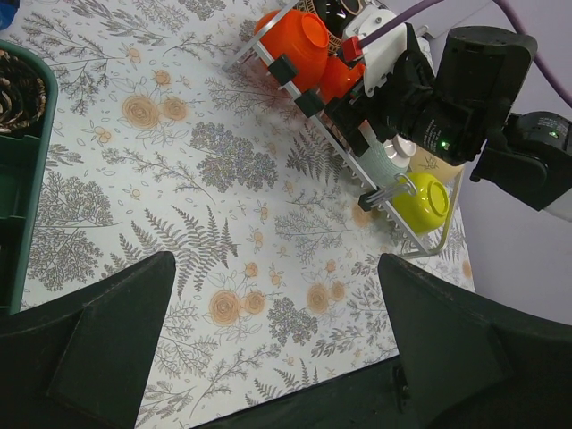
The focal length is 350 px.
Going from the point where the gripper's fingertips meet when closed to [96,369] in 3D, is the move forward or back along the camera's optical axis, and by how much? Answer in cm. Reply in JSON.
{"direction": "back", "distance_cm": 6.1}

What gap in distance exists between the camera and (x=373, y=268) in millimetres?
576

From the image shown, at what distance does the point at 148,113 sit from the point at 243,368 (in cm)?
30.7

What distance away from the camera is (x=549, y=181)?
30.0 centimetres

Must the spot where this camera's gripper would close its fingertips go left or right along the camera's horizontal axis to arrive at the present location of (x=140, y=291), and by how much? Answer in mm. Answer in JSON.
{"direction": "left", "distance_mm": 44}

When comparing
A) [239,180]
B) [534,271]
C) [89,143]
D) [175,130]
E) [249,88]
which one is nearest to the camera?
[89,143]

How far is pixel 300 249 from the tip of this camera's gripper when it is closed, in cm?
34.0

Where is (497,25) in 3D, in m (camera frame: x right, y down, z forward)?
(0.508, -0.447, 0.805)

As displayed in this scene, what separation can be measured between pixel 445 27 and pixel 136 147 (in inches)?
34.49

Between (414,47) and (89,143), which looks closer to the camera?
(89,143)

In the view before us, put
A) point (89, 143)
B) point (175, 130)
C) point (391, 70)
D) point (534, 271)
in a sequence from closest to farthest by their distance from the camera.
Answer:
point (89, 143) < point (391, 70) < point (175, 130) < point (534, 271)

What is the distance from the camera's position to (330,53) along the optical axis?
0.525 meters

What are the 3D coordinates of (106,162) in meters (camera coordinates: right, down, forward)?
(-0.174, -0.056, 0.351)

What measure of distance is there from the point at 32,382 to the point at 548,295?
88.8cm

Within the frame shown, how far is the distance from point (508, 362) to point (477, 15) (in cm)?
102.8

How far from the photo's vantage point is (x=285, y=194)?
1.607 feet

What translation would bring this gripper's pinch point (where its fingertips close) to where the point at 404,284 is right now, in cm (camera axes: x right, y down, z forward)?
(4.5, 0.5, -2.9)

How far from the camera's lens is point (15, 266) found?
8.93 inches

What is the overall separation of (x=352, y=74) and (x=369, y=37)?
170 mm

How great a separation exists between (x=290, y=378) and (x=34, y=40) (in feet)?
1.500

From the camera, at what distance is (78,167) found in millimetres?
334

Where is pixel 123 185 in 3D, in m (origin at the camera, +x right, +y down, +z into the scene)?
(-0.159, -0.033, 0.357)

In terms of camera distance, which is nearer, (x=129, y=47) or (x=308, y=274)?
(x=129, y=47)

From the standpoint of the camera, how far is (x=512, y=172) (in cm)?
30.5

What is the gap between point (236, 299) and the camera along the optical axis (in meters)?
0.410

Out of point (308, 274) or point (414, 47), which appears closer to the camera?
point (414, 47)

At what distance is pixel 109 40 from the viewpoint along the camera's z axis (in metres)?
0.377
